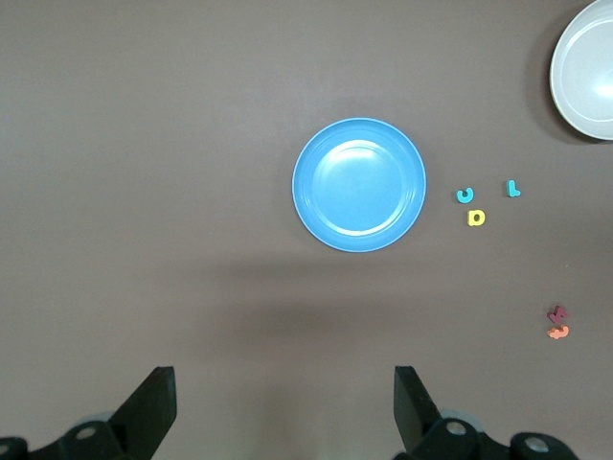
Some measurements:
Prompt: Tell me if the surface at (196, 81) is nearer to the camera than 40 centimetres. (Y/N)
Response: N

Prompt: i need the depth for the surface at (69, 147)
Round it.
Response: around 56 centimetres

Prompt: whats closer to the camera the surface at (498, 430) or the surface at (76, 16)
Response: the surface at (76, 16)

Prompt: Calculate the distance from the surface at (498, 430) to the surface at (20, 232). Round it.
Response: around 85 centimetres

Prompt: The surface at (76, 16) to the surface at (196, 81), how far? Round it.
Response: around 19 centimetres

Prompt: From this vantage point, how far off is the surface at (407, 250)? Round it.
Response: around 59 centimetres

